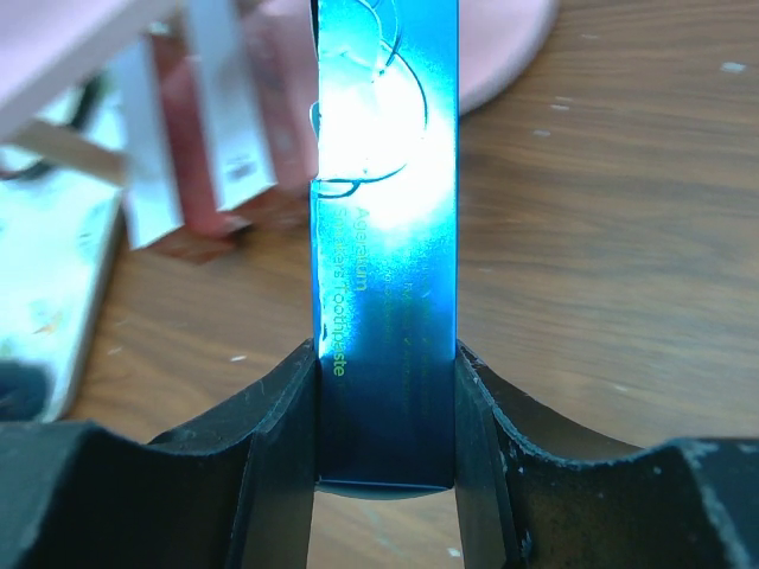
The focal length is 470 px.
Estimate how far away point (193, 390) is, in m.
0.39
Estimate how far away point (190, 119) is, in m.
0.37
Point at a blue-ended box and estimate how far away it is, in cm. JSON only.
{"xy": [386, 117], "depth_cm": 12.1}
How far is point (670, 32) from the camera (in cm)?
28.3
